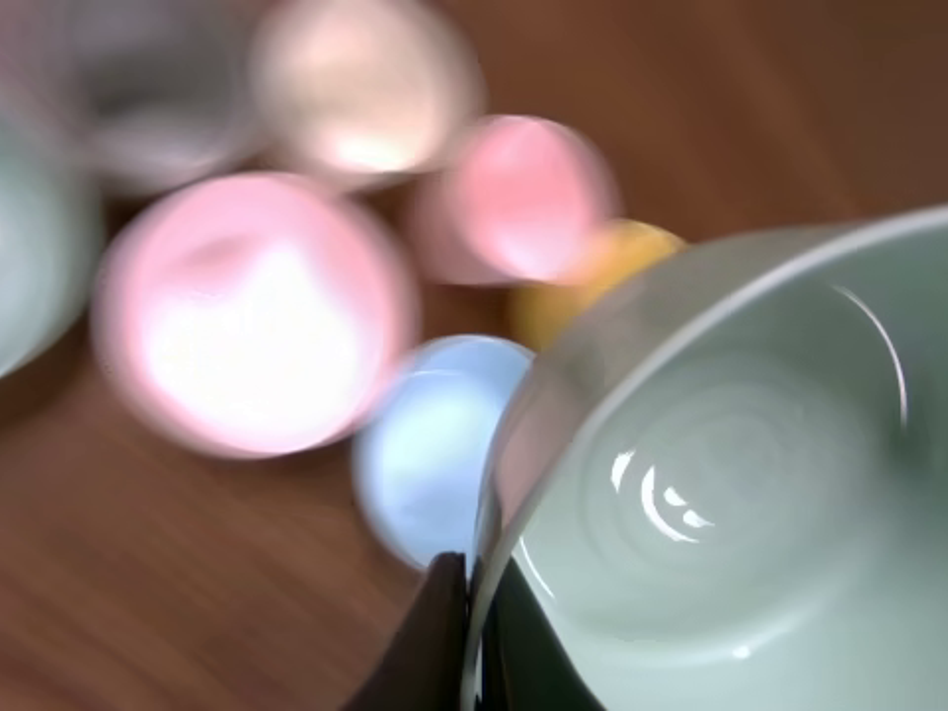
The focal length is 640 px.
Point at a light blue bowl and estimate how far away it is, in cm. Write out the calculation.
Location: (423, 445)
Opposite edges: (396, 555), (463, 336)
Apparent span = √((463 − 396)² + (555 − 336)²) = 229 px
Actual span ≈ 11.7 cm
Depth = focal length × actual span / apparent span = 640 × 11.7 / 229 = 32.7 cm
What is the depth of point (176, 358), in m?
0.292
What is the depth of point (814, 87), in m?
0.547
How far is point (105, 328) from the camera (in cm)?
27.8
